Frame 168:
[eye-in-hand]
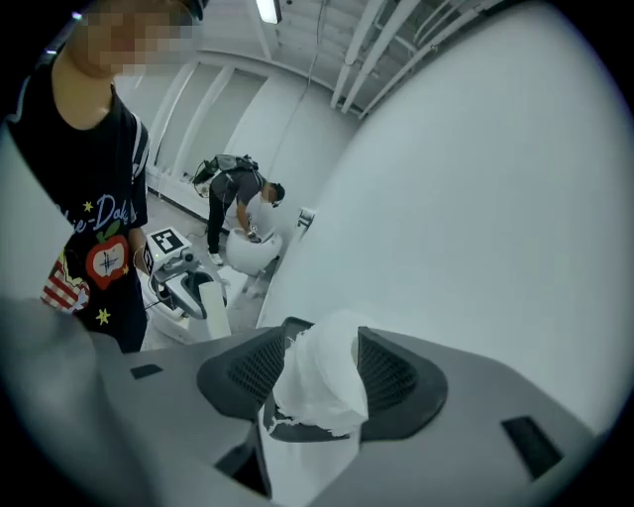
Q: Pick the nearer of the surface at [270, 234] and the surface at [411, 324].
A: surface at [411, 324]
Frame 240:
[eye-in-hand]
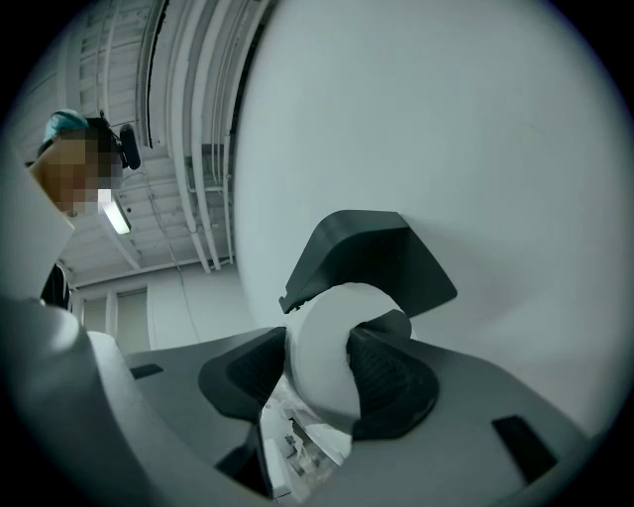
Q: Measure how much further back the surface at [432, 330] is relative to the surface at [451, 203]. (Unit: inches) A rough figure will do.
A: 1
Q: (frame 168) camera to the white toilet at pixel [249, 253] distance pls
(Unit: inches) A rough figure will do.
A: 59
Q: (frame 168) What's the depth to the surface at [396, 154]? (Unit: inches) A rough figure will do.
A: 14
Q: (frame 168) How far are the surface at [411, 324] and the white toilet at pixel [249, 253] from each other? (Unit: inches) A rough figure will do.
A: 62
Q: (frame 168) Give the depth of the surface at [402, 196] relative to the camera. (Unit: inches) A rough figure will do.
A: 10
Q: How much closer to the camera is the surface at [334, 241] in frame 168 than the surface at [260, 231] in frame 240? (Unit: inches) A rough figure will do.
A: 4
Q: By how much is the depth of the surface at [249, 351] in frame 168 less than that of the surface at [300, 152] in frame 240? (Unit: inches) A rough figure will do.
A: 8
